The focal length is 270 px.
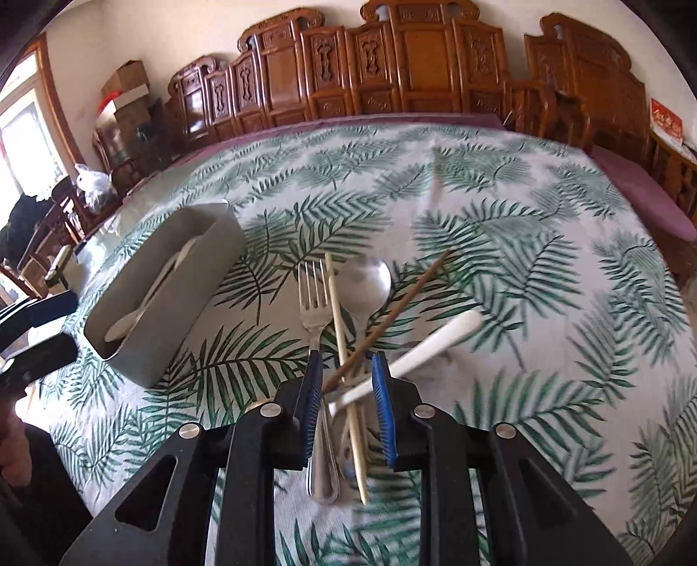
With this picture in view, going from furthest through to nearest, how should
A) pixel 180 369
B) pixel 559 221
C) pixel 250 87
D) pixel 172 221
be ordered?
pixel 250 87 → pixel 172 221 → pixel 559 221 → pixel 180 369

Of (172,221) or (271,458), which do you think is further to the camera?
(172,221)

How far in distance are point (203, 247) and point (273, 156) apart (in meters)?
0.36

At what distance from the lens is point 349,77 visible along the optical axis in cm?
93.0

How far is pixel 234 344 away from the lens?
0.21 meters

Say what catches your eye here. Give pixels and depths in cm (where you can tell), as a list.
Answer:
- brown chopstick (405, 301): 20.2 cm
- white spoon handle (436, 344)
- metal spoon (366, 283): 20.6 cm
- tray (174, 283): 20.0 cm
- metal fork (314, 305): 21.6 cm
- pale chopstick (336, 305): 19.9 cm

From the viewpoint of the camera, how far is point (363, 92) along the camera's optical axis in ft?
3.15

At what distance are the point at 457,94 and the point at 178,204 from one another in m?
1.11

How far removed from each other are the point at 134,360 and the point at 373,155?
1.391ft

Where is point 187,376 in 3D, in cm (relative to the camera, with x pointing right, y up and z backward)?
(-13.5, -7.0, -19.1)

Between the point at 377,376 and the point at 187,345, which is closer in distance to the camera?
the point at 377,376

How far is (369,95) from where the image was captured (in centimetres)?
96.1

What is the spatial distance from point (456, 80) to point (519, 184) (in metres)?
0.93

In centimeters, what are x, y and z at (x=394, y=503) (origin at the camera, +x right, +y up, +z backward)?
(2.6, -11.7, -11.4)

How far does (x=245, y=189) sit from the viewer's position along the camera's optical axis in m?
0.41

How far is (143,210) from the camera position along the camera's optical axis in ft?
1.71

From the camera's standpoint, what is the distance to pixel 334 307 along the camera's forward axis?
0.653 feet

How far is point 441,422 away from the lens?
0.07 metres
